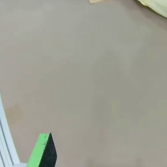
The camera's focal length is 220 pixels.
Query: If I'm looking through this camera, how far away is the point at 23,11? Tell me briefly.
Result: About 0.641 meters.
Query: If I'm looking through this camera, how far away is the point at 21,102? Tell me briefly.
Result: About 0.524 meters.
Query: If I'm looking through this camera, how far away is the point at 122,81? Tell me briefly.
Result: About 0.521 meters.
